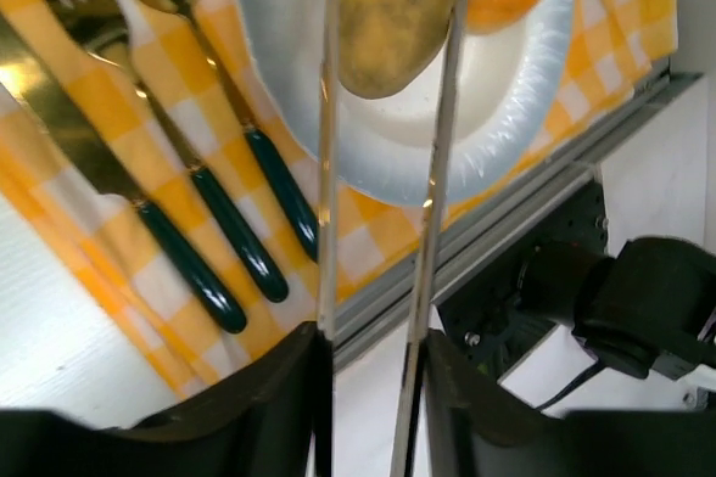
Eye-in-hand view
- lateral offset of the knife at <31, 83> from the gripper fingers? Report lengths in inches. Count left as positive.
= +5.2
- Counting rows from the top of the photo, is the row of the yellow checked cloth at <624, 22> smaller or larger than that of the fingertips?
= smaller
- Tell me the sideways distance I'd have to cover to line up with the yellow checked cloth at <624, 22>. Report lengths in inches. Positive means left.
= -7.3
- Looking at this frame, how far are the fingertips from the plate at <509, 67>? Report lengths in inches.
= 8.5
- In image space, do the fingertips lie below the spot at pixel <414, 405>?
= no
